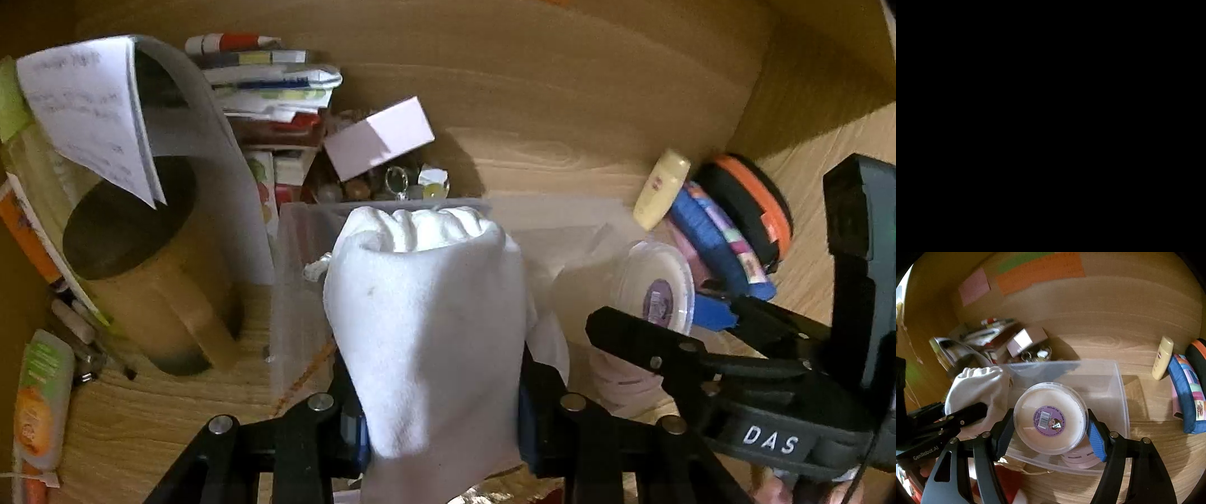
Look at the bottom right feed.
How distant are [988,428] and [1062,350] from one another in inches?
9.98

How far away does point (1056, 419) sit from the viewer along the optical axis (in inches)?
3.86

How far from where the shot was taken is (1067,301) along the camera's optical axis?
208 mm

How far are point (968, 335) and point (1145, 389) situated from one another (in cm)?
47.2

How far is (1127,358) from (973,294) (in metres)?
0.48

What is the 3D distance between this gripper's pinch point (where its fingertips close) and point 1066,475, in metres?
0.10

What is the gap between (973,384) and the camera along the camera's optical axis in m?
0.12

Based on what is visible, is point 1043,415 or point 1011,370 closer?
point 1043,415

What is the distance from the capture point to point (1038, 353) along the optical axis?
264mm

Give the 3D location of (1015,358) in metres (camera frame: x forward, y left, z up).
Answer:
(0.269, 0.078, 0.054)

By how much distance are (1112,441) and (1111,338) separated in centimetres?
23.6

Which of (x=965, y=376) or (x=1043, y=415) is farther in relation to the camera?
(x=965, y=376)

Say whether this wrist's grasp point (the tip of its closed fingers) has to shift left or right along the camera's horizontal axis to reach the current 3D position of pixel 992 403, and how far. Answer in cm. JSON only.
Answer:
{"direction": "left", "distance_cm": 6.5}

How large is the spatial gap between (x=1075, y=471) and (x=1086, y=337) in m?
0.26

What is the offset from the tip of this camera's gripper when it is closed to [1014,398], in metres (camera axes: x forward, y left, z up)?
(0.137, 0.082, -0.004)

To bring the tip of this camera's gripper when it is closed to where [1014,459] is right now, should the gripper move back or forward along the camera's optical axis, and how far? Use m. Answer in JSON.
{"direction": "forward", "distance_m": 0.030}

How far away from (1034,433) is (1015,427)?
1.9 centimetres

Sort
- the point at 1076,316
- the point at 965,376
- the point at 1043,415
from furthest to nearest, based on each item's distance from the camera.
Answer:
the point at 1076,316
the point at 965,376
the point at 1043,415

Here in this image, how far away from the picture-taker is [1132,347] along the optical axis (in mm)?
222

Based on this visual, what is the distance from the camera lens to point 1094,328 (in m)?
0.23

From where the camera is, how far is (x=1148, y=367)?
0.23m

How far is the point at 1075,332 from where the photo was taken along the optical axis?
258mm

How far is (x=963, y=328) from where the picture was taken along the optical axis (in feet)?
1.08

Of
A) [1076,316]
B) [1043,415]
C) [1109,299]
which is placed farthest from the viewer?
[1076,316]

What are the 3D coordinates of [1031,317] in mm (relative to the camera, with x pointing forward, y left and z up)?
(263, 44, 157)

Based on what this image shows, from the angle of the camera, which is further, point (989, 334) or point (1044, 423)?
point (989, 334)

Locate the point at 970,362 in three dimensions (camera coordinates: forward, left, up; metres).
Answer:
(0.234, 0.185, 0.044)
